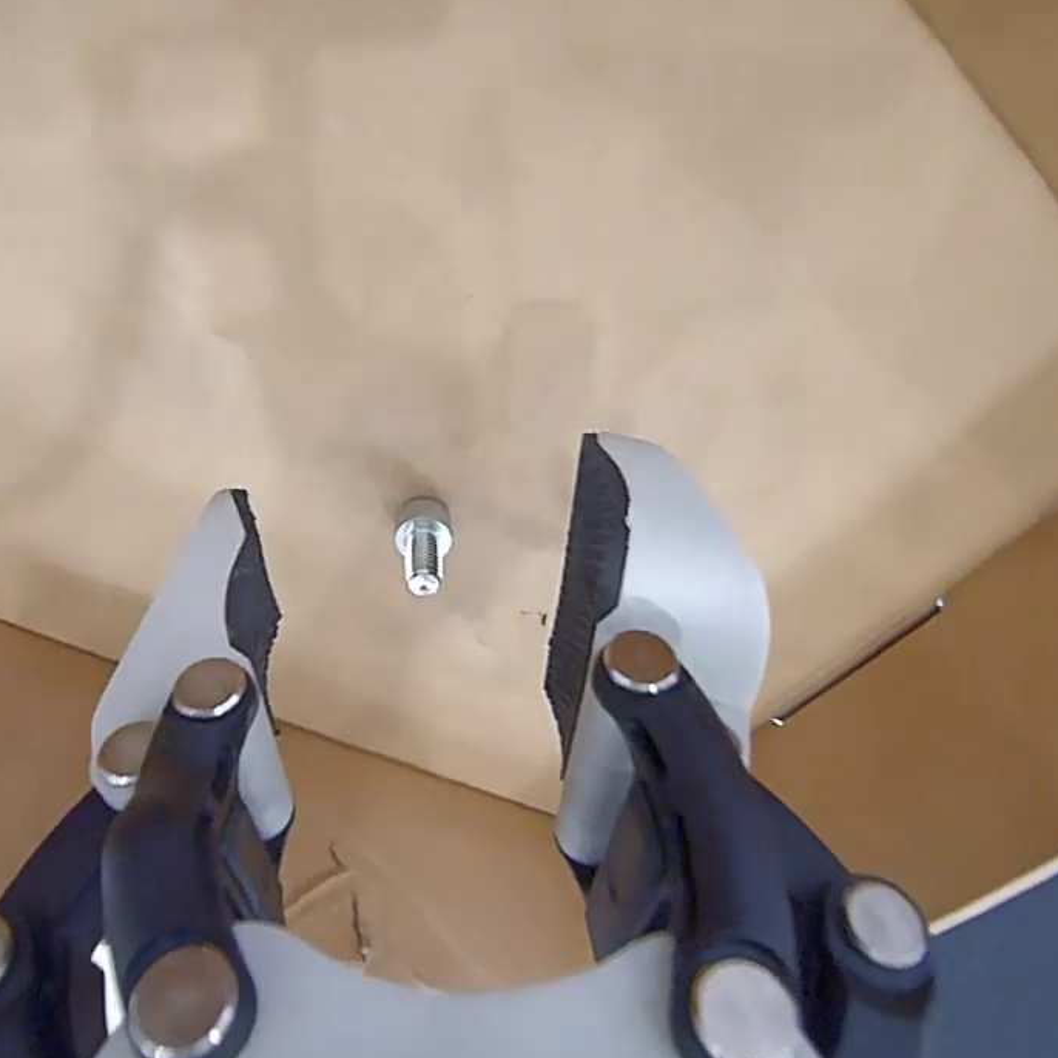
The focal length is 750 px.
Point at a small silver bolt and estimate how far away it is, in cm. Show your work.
Pixel: (418, 551)
Opposite edges: (423, 497), (423, 596)
Span in the image = 596 − 497 = 99 px
Actual span ≈ 2.1 cm
Depth = focal length × actual span / span in the image = 750 × 2.1 / 99 = 15.9 cm
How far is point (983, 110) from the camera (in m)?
0.116
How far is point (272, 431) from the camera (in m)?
0.147
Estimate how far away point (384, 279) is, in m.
0.129
